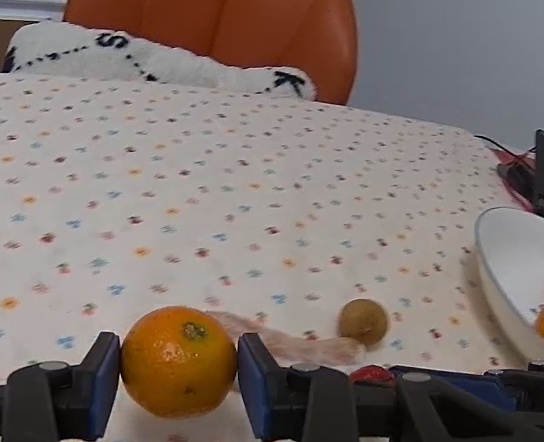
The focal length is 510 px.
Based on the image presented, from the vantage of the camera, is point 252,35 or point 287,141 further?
point 252,35

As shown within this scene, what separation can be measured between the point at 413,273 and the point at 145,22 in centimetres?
64.0

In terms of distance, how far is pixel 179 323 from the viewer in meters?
0.15

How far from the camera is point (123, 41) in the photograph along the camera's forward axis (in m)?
0.70

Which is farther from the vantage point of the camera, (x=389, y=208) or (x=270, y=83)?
(x=270, y=83)

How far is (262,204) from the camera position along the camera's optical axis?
0.35 metres

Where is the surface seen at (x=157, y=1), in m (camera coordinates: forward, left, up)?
(0.765, 0.178, 0.364)

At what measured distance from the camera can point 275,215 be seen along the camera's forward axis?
0.34 m

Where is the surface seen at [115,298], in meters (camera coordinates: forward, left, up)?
(0.239, 0.076, -0.039)

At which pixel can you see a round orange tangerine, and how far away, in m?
(178, 360), 0.138 m

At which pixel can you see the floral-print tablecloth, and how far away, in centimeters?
(51,192), 29.0 centimeters

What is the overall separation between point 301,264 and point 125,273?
0.11 m

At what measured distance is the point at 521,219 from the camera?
1.295 ft

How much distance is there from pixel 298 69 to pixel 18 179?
54.5 centimetres

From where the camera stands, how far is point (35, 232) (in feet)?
0.84

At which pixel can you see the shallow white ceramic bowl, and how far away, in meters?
(520, 240), 0.390 meters

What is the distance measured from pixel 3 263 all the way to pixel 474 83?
127.9 cm

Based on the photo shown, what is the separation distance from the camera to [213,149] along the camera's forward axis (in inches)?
15.75

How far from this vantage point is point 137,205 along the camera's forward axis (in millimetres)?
308
